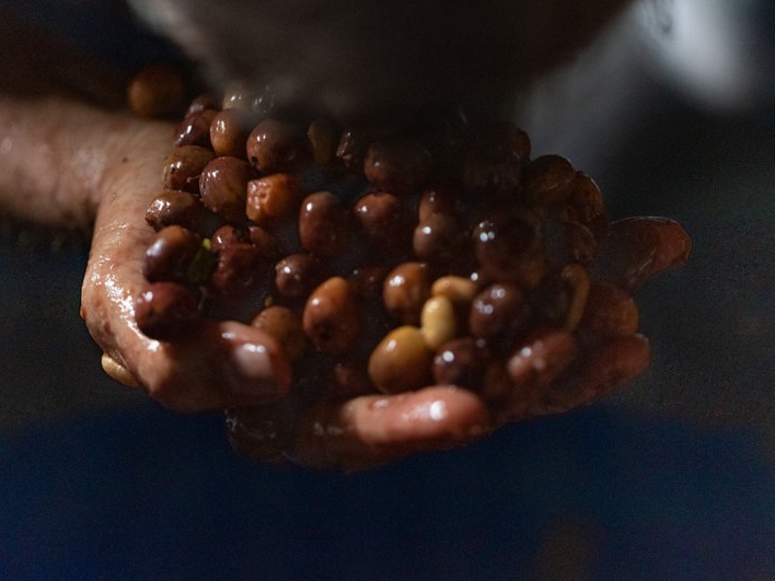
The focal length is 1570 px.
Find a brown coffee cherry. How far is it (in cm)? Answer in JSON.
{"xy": [511, 246], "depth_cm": 30.7}
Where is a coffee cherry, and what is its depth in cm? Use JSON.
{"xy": [332, 316], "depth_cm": 31.5}
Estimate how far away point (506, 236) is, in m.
0.307
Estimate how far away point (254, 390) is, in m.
0.310
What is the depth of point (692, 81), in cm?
39.1
